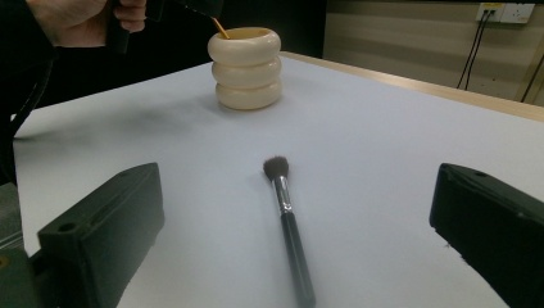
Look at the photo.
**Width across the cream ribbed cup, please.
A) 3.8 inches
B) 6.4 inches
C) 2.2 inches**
A) 3.8 inches

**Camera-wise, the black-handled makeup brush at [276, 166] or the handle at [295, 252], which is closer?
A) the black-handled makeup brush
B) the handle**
B) the handle

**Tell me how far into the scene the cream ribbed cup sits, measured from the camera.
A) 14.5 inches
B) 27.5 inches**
A) 14.5 inches

